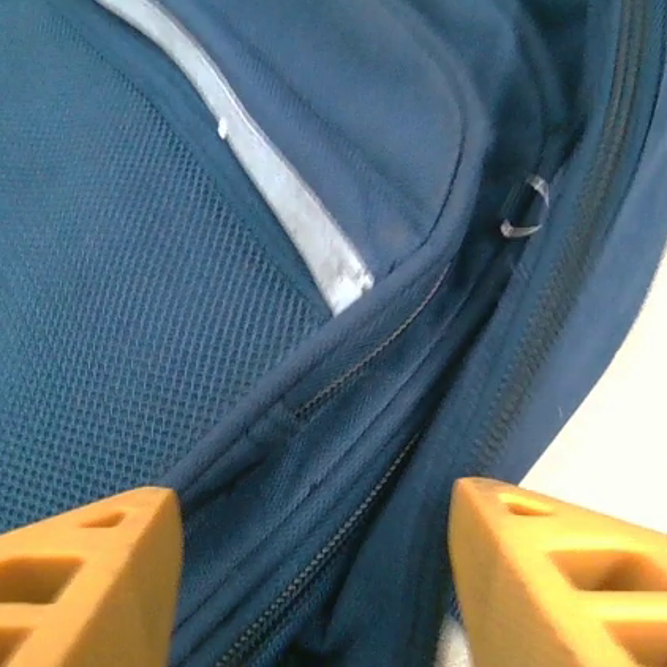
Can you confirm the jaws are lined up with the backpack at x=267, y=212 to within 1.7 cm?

Nope

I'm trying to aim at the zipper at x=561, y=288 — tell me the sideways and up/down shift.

Right by 4.7 cm, up by 2.0 cm

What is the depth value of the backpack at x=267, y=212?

Around 13.3 cm

